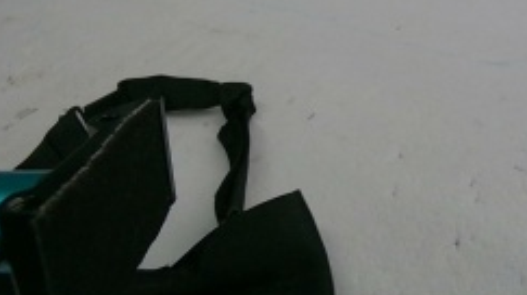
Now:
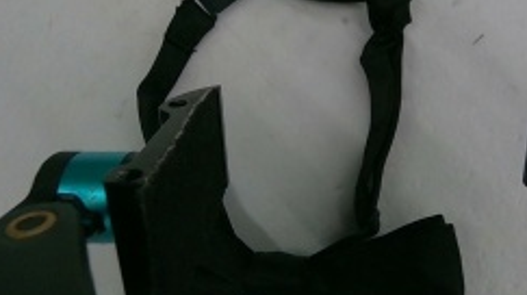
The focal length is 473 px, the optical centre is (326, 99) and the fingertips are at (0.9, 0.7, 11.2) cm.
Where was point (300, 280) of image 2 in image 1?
[160, 282]
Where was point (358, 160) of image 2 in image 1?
[216, 189]
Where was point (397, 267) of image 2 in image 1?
[258, 236]
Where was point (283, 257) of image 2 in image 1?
[147, 270]
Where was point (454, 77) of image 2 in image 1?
[296, 139]
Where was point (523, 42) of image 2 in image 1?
[345, 112]
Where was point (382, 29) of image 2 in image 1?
[233, 114]
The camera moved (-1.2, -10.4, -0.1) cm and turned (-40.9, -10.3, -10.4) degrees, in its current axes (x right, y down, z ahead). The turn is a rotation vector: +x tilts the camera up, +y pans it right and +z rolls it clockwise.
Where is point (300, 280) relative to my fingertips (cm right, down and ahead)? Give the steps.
Same point in image 1: (160, 282)
Lens distortion: small
Without the rotation = (160, 282) rotated by (40.9, 10.3, 10.4) degrees = (255, -95)
Disparity in y = -95 - 280 = -375 px
Pixels from centre = -95 - 99 = -194 px
Depth = (focal length × move down - pixels from centre × move ahead) / disparity = (473 × (-10.4) - (-194) × (-0.1)) / (-375) = (-4919.2 - 19.4) / (-375) = -4938.6 / (-375) = 13.2 cm
Right of the camera = (x - centre x) × depth / focal length = (300 - 326) × 13.2 / 473 = -0.7 cm
Down from the camera = (y - centre y) × depth / focal length = (280 - 99) × 13.2 / 473 = 5.1 cm
From the fingertips = (right, down, depth) - fingertips = (-0.7, 5.1, 13.2) - (0.9, 0.7, 11.2) = (-1.6, 4.4, 2.0) cm
Between the fingers? no
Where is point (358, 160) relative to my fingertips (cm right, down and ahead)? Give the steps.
Same point in image 1: (216, 189)
Lens distortion: small
Without the rotation = (216, 189) rotated by (40.9, 10.3, 10.4) degrees = (315, -189)
Disparity in y = -189 - 160 = -349 px
Pixels from centre = -189 - 99 = -288 px
Depth = (focal length × move down - pixels from centre × move ahead) / disparity = (473 × (-10.4) - (-288) × (-0.1)) / (-349) = (-4919.2 - 28.8) / (-349) = -4948 / (-349) = 14.2 cm
Right of the camera = (x - centre x) × depth / focal length = (358 - 326) × 14.2 / 473 = 1.0 cm
Down from the camera = (y - centre y) × depth / focal length = (160 - 99) × 14.2 / 473 = 1.8 cm
From the fingertips = (right, down, depth) - fingertips = (1.0, 1.8, 14.2) - (0.9, 0.7, 11.2) = (0.1, 1.1, 3.0) cm
Between the fingers? no
